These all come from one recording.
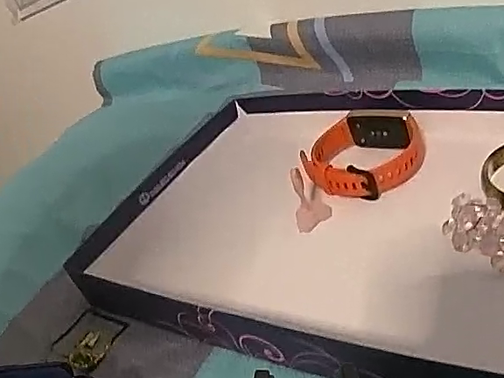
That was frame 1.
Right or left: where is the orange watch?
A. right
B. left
A
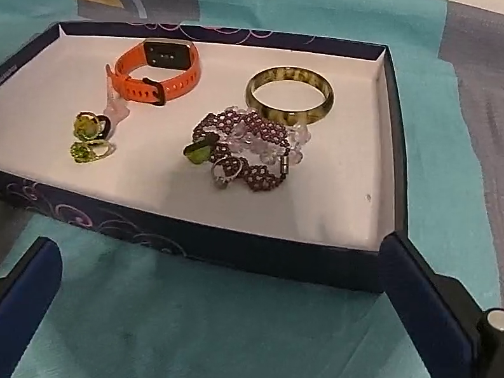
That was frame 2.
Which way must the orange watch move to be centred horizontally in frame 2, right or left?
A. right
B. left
A
